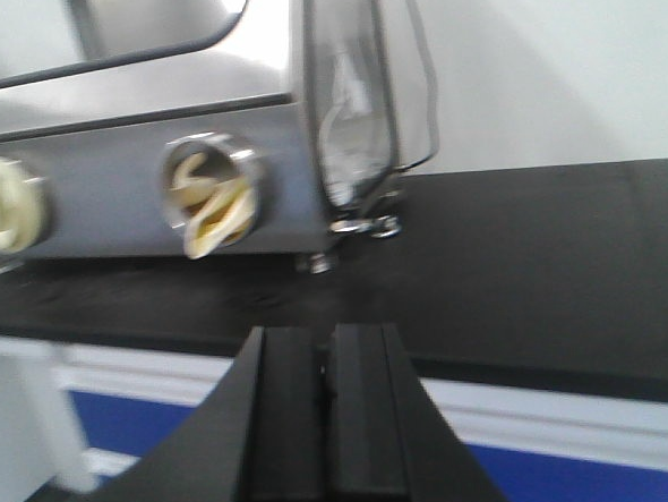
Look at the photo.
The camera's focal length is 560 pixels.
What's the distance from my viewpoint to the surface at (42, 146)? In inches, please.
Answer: Around 32 in
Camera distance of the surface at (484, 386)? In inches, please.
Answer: Around 20 in
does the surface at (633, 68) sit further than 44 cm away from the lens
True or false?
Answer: True
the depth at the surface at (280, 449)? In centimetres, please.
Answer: Around 9 cm
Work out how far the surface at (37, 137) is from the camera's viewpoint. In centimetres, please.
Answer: Around 80 cm
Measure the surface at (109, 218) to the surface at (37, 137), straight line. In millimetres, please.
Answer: Around 152 mm
